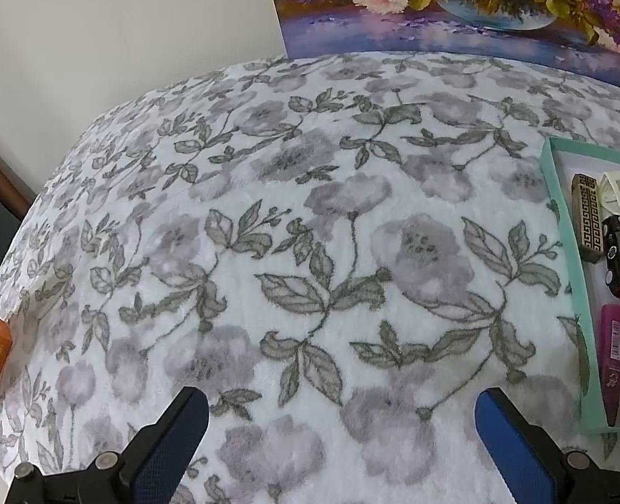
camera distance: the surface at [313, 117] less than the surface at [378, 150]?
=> No.
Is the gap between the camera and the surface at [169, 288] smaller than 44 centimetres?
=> Yes.
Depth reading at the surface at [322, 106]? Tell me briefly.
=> 35.3 centimetres.
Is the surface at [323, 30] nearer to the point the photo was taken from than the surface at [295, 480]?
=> No.
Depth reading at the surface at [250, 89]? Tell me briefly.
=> The depth is 42.9 centimetres.
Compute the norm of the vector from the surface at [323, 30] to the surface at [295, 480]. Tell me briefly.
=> My estimate is 52.3 centimetres.
